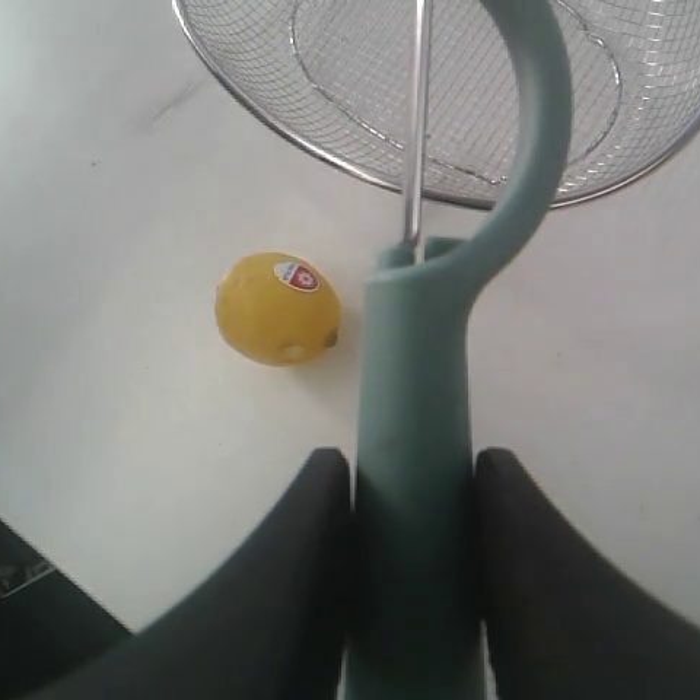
Operator: Width of the lemon please. In centimetres, please.
Robot: 6.1 centimeters
Operator: distance the lemon at column 277, row 306 and the peeler at column 419, row 439
In centimetres, please.
Robot: 23.6 centimeters
Operator: The lemon — depth, in centimetres?
Robot: 33.6 centimeters
